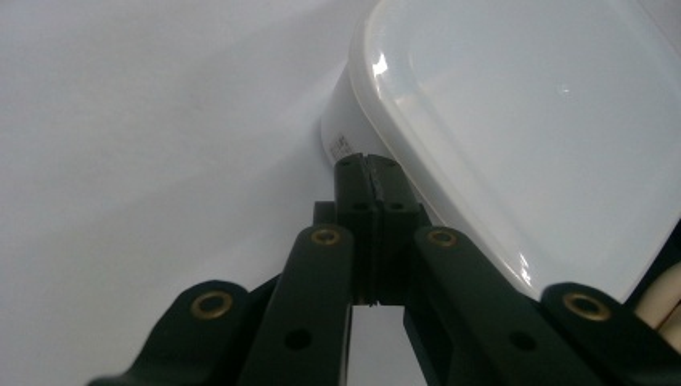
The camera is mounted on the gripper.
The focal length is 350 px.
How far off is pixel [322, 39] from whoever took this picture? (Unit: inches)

6.4

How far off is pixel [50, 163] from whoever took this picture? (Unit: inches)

4.6

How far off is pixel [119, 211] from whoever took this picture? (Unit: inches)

4.7

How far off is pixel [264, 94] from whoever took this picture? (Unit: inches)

5.8

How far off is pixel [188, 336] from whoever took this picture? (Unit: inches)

2.1

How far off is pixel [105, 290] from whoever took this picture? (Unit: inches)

4.5

